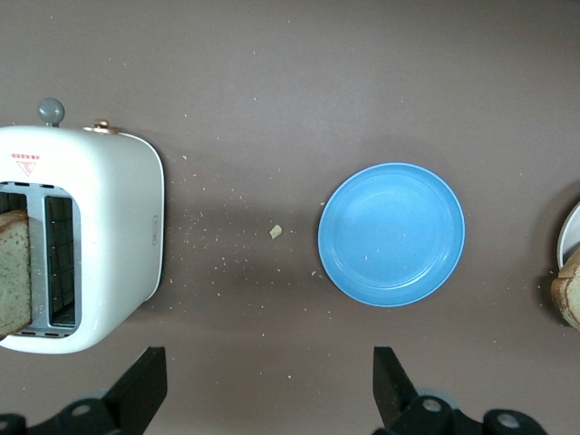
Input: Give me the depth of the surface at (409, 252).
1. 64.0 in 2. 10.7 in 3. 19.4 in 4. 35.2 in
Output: 3. 19.4 in
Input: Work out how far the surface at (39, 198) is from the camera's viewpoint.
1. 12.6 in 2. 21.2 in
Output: 1. 12.6 in
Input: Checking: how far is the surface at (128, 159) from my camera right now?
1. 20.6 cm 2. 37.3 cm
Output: 2. 37.3 cm
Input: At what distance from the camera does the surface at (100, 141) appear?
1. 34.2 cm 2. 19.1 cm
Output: 1. 34.2 cm
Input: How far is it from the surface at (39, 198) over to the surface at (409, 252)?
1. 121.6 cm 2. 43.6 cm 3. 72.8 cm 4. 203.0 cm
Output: 2. 43.6 cm
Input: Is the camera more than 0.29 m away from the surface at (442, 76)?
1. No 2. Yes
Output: 2. Yes
